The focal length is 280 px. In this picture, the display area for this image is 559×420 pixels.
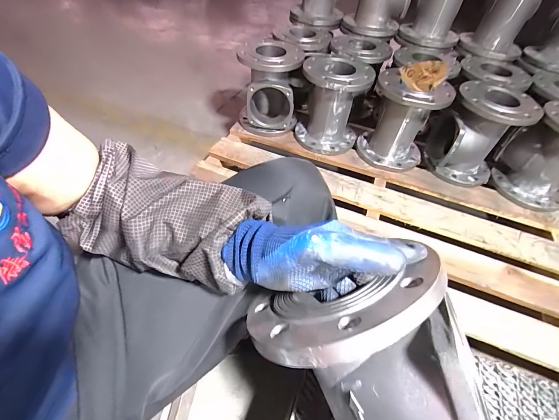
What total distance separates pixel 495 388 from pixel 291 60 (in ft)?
3.000

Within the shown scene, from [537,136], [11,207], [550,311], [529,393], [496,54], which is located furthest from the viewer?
[496,54]

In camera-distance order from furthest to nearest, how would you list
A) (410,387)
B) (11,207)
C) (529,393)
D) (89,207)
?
(529,393) > (89,207) > (410,387) > (11,207)

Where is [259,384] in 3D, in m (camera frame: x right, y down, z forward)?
(-0.044, 0.378, 0.616)

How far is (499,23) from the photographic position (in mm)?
914

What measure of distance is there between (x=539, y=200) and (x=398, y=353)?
0.903 m

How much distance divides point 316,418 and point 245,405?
236 mm

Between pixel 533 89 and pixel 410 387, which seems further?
pixel 533 89

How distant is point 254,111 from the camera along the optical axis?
0.997m

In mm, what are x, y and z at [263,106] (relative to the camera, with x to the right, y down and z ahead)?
(-64, -401, 1090)

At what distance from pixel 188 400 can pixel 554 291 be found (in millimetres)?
863

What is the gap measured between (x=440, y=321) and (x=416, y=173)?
30.93 inches

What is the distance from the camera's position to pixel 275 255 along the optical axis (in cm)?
24.0

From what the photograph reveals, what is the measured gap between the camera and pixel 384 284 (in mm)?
262

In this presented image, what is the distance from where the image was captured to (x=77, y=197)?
0.270 meters

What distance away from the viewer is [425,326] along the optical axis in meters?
0.250

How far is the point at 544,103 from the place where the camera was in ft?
2.544

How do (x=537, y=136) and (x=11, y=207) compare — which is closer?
(x=11, y=207)

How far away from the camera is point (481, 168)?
3.010 feet

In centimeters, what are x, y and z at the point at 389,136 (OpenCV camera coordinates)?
(35.8, -23.9, 91.5)

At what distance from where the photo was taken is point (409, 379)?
0.237m

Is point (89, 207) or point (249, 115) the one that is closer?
point (89, 207)

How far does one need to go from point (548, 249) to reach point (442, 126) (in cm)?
43.2
